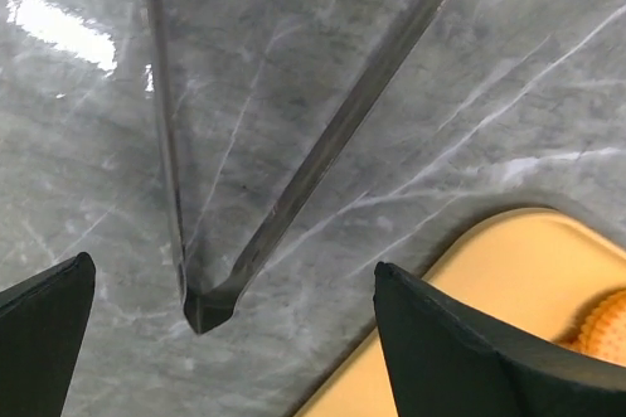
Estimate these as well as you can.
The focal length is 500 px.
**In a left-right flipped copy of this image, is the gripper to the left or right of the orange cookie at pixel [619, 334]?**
Right

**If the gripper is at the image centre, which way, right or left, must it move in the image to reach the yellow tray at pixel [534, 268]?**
Right

